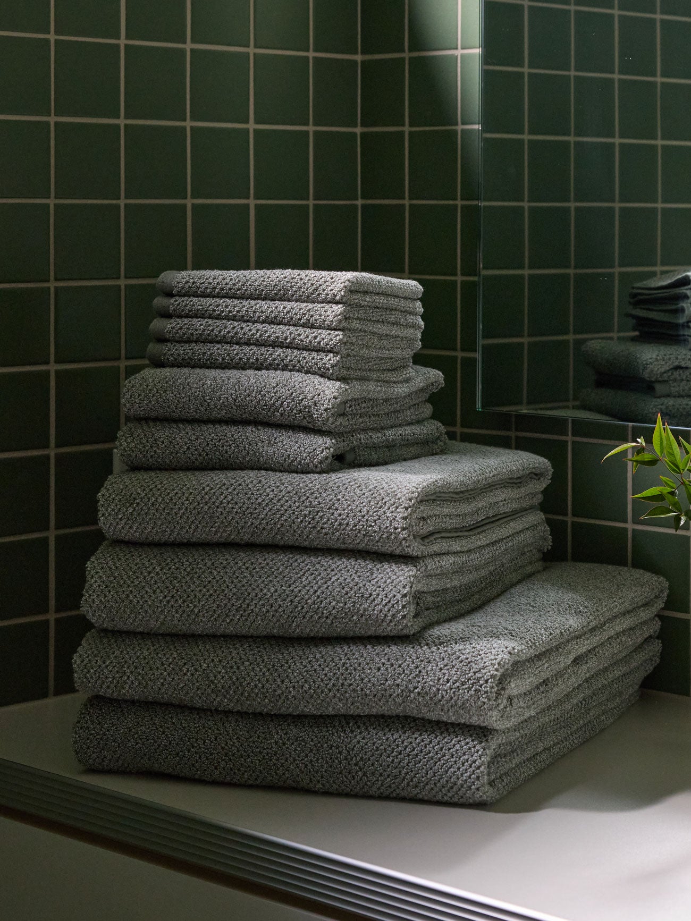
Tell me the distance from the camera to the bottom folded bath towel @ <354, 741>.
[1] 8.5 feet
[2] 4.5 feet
2
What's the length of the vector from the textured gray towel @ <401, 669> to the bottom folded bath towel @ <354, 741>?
0.2 feet
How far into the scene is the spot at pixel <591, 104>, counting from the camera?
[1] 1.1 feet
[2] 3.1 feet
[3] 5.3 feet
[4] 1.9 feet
3
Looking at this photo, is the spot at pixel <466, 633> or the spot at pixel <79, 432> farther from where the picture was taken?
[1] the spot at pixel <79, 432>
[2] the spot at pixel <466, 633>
1
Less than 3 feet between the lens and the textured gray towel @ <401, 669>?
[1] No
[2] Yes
1
